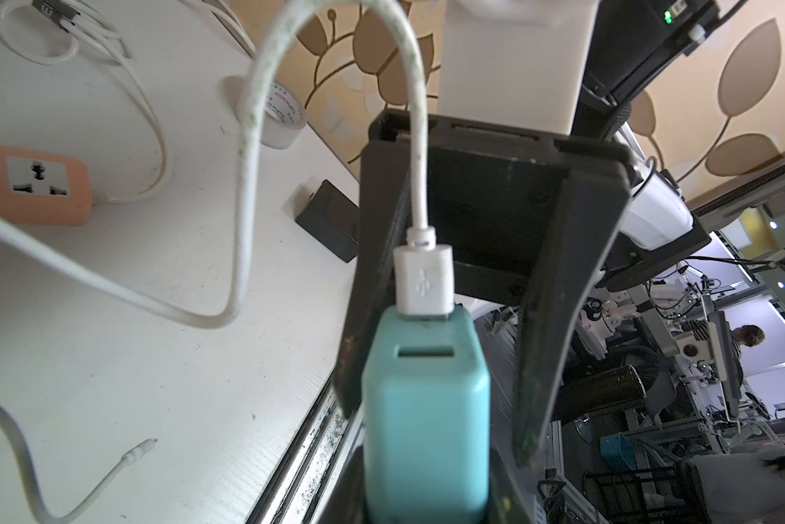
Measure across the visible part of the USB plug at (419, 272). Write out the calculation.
True span ≈ 1.7 cm
Edge pixels: (394, 274), (453, 271)
Apparent span = √((453 - 394)² + (274 - 271)²) = 59 px
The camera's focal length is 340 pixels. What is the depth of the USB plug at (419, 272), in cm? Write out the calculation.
Depth = focal length × true span / apparent span = 340 × 1.7 / 59 = 9.8 cm
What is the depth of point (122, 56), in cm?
40.2
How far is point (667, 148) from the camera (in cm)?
56.2
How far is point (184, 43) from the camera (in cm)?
48.5
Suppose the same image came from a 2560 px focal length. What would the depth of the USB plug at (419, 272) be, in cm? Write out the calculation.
Depth = focal length × true span / apparent span = 2560 × 1.7 / 59 = 73.8 cm
